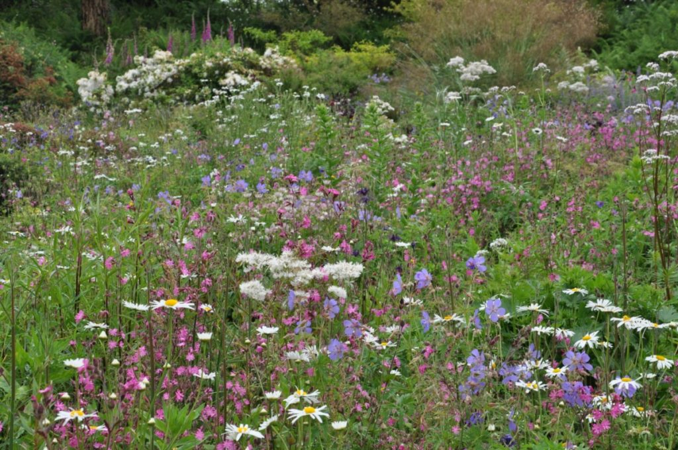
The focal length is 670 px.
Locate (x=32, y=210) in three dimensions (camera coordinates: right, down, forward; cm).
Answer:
(-222, -10, 486)

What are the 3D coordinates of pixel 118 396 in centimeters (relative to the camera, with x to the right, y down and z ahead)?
(-55, 43, 169)

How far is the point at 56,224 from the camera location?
13.1 feet

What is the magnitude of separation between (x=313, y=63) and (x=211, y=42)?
3.06 m

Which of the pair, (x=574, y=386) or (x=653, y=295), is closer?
(x=574, y=386)

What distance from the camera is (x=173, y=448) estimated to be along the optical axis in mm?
1642

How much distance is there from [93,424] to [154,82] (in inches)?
422

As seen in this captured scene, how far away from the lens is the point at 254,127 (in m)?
7.22

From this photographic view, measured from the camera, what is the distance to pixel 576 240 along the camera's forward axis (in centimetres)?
384

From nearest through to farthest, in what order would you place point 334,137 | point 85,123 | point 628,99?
point 334,137
point 628,99
point 85,123

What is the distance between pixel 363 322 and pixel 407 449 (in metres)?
0.96

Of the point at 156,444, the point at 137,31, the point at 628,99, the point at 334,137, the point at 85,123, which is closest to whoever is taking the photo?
the point at 156,444

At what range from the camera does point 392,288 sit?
276 centimetres

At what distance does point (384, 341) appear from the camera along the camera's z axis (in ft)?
7.70

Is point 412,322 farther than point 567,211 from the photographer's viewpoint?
No

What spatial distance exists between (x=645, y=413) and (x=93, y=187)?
173 inches

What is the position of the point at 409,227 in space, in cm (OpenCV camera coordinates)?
(41, 2, 389)

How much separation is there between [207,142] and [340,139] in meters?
1.99

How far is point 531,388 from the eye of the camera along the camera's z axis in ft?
6.43

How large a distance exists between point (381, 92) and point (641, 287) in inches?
347

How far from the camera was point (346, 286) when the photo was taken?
98.9 inches

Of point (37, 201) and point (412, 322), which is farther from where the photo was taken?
point (37, 201)

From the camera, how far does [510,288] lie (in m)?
2.89
